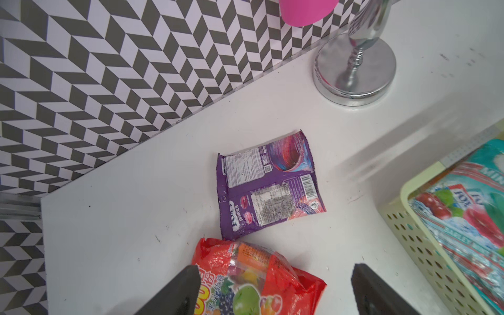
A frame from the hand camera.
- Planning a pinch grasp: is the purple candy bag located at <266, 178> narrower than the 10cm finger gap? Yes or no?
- No
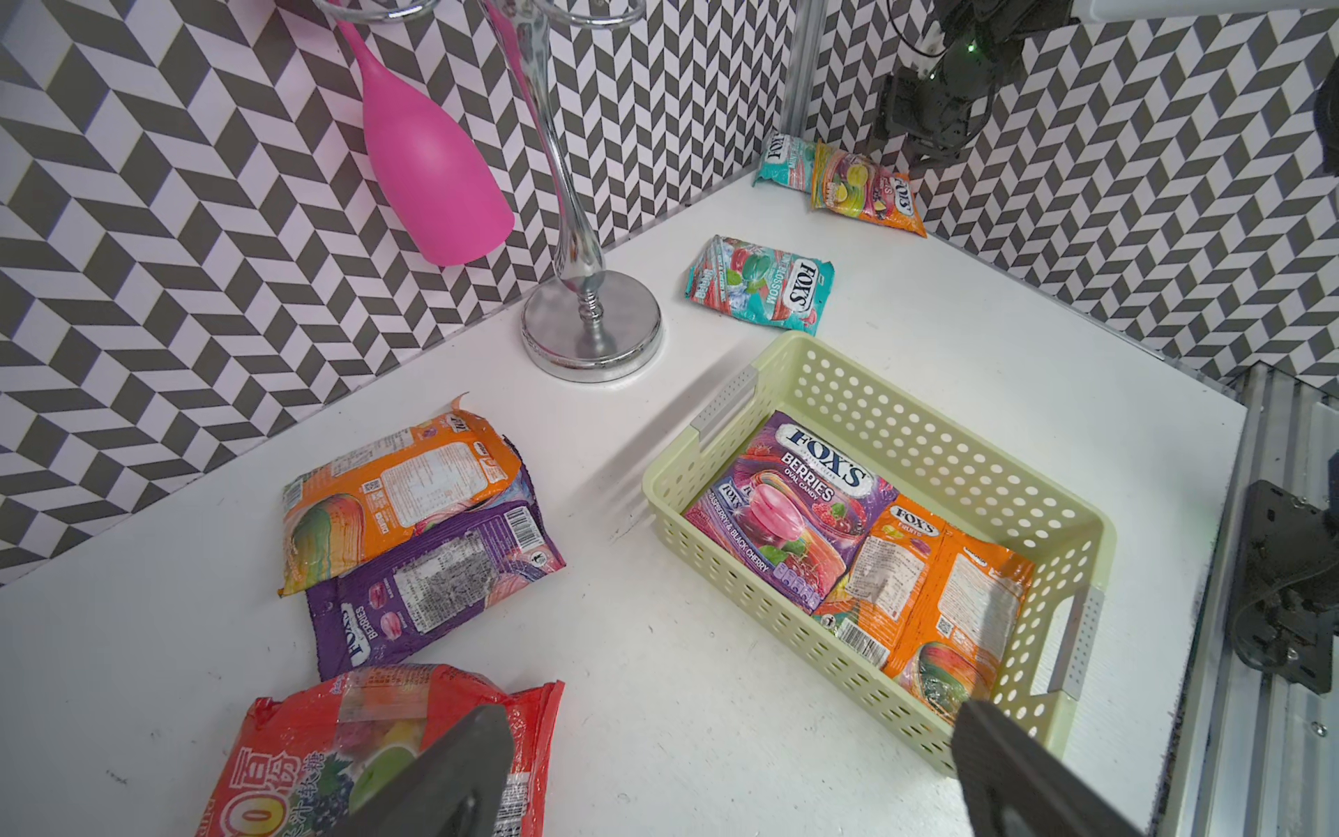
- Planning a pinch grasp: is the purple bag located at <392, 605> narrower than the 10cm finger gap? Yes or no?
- Yes
